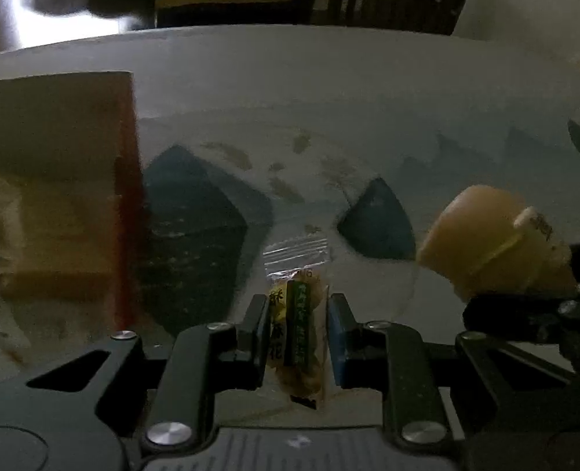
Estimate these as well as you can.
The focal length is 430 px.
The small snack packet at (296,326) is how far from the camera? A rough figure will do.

150 mm

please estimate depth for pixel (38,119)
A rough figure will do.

279 mm

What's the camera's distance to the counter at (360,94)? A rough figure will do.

487 mm

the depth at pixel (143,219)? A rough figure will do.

333 mm

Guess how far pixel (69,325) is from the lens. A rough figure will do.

243 mm

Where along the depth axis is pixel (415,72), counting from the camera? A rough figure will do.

548 mm

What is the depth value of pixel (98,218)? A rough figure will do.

305 mm

